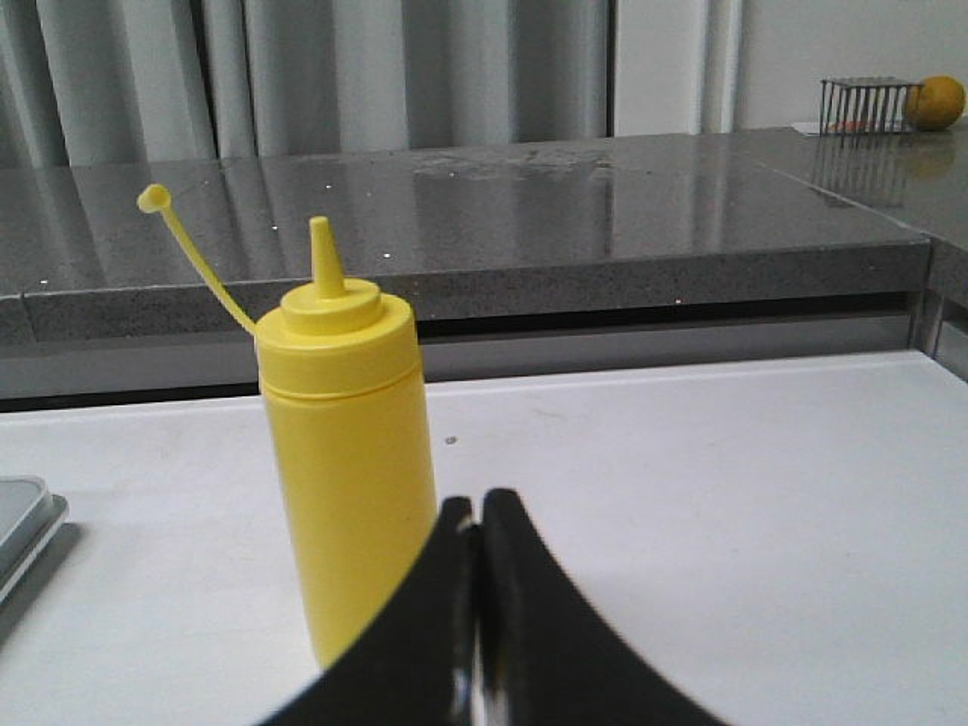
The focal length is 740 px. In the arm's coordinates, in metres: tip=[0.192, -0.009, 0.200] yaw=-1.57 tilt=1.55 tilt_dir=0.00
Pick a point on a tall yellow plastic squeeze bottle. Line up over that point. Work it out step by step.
Tall yellow plastic squeeze bottle: pixel (341, 369)
Spot straight below the gripper: below the image
Gap right in the image ≈ -0.057 m
Gap up in the image ≈ 0.148 m
Image right, in the arm's axes = (cos(yaw), sin(yaw)) = (cos(-1.57), sin(-1.57)) = (0.001, -1.000)
Image up, in the arm's axes = (-sin(yaw), cos(yaw)) = (1.000, 0.001)
Move = gap right × image right + gap up × image up = -0.057 × (0.001, -1.000) + 0.148 × (1.000, 0.001) = (0.148, 0.057) m
New position = tip + move = (0.192, -0.009) + (0.148, 0.057) = (0.340, 0.048) m
Length of the move = √(0.148² + 0.057²) = 0.159 m
Lined up before moving (within 0.02 m)? 0.159 ≥ 0.02, so no
